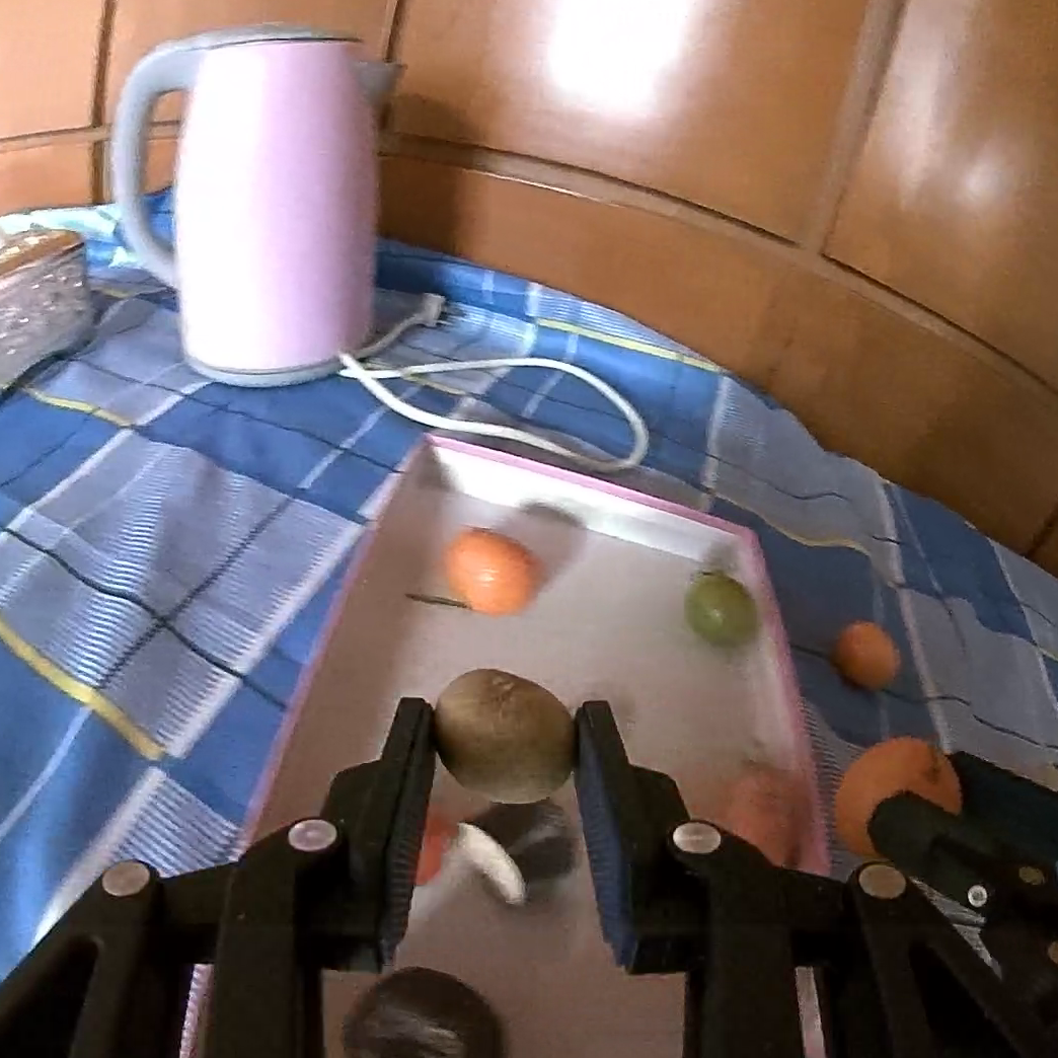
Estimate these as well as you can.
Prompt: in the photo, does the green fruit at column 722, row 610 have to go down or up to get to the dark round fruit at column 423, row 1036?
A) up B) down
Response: B

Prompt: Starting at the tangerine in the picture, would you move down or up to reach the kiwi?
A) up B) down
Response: B

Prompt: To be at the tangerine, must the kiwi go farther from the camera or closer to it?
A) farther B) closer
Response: A

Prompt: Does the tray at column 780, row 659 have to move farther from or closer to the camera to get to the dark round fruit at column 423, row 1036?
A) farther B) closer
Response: B

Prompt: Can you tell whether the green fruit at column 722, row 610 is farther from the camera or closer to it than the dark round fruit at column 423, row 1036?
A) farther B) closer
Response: A

